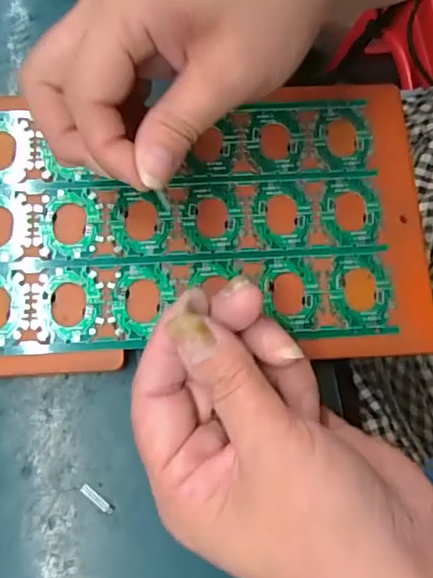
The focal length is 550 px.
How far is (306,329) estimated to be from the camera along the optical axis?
25.5cm

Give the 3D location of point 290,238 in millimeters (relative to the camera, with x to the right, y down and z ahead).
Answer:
(36, -25, 263)

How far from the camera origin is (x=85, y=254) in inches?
10.14

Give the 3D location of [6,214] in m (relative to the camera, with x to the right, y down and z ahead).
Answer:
(-0.101, -0.036, 0.260)

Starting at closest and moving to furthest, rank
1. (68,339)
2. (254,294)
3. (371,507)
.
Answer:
(371,507)
(254,294)
(68,339)

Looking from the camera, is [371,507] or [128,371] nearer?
[371,507]

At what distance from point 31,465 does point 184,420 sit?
101 mm

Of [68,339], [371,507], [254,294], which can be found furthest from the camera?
[68,339]

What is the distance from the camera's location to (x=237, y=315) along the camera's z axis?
0.19 m

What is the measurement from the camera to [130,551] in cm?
24.9

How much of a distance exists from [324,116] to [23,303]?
0.573 ft

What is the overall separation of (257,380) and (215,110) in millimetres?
99

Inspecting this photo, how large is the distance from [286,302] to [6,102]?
17.2cm

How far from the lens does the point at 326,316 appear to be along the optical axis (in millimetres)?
256

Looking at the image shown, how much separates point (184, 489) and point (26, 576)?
11.2 cm

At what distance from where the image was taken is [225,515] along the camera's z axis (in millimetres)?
180

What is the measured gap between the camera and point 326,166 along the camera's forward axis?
0.27 metres

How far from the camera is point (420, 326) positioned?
25.7 centimetres

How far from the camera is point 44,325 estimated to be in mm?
251

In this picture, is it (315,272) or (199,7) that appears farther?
(315,272)

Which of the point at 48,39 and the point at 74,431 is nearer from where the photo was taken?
the point at 48,39

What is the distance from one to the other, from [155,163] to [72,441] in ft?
0.45

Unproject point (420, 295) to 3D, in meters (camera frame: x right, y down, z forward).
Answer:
(0.097, 0.003, 0.261)
